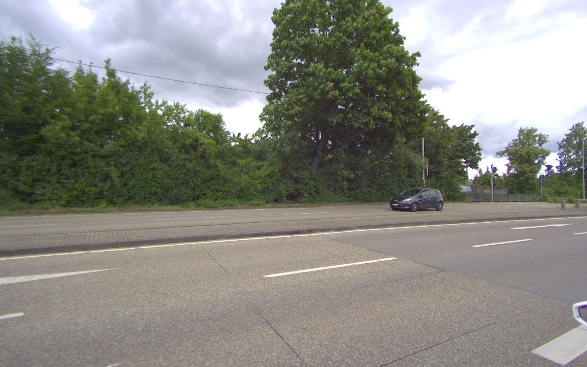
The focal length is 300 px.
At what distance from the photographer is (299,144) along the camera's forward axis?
22.2m

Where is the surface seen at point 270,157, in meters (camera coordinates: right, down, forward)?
(-1.68, -1.82, 19.90)

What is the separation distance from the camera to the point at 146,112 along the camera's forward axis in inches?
642

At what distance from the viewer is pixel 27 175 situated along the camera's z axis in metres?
13.8

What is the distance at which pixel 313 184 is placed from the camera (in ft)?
76.1

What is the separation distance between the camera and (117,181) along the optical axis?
15309 mm

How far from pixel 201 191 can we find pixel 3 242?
11.9 meters

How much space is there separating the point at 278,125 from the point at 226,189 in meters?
5.42

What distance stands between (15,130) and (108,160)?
393cm

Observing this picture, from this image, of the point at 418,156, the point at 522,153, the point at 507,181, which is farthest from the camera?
the point at 507,181

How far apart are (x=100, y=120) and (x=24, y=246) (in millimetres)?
11184

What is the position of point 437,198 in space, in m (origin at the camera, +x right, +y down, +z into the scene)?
(9.23, 0.83, 19.65)

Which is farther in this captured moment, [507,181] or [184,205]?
[507,181]

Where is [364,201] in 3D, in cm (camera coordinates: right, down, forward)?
(564, 121, 2456)

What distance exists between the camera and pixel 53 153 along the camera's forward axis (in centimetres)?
1429

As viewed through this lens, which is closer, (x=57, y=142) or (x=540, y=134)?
(x=57, y=142)

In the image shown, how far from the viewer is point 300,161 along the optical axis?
73.7 ft

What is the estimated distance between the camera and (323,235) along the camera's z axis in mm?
8764

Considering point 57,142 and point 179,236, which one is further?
point 57,142

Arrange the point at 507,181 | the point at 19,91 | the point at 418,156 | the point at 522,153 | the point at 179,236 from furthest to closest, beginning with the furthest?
the point at 507,181, the point at 522,153, the point at 418,156, the point at 19,91, the point at 179,236

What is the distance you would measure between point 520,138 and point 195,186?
45.7 meters

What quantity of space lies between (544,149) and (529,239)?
43.5 metres

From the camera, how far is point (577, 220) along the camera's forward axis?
47.1 ft
